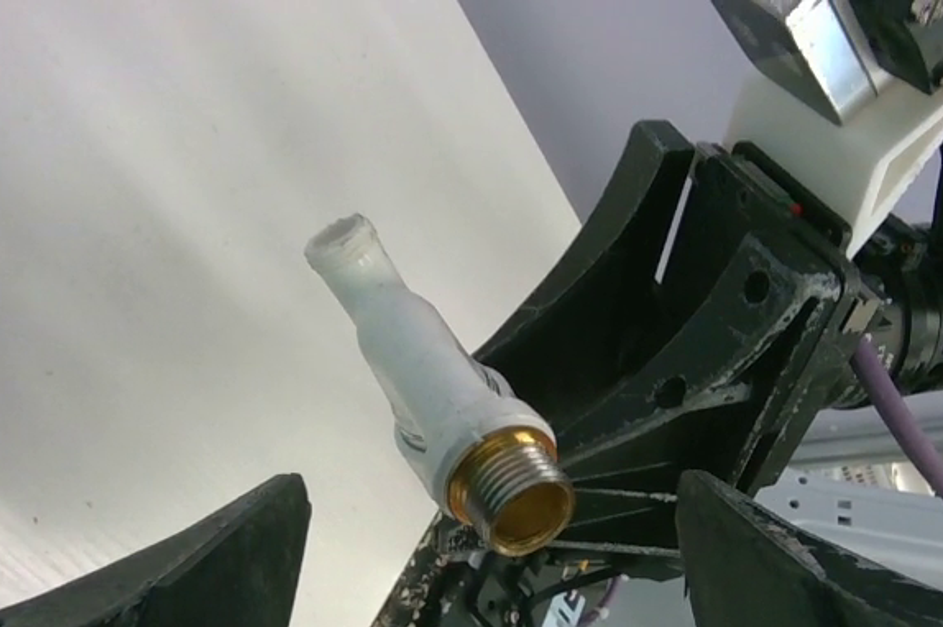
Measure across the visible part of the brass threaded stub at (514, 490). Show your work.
Physical size ~ 2.3 cm
Opposite edges: (472, 448), (557, 533)
Size in pixels = sqrt((557 - 472)**2 + (533 - 448)**2) = 120 px
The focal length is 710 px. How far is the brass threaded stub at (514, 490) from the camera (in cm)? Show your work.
Distance = focal length * physical size / size in pixels = 710 * 2.3 / 120 = 13.6 cm
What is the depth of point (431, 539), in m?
0.468
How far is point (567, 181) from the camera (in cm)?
68.4
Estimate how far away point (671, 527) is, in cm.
21.6
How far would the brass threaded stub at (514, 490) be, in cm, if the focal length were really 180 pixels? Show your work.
Distance = focal length * physical size / size in pixels = 180 * 2.3 / 120 = 3.4 cm
